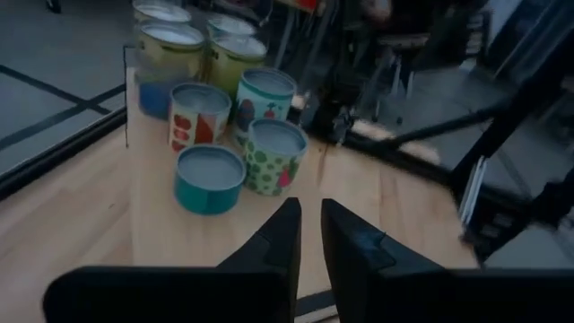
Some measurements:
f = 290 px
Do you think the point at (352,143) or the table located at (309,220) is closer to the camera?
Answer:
table located at (309,220)
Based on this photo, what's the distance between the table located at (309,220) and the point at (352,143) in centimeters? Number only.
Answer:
47.0
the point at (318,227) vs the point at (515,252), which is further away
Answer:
point at (515,252)
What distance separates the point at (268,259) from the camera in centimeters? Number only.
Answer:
6.1
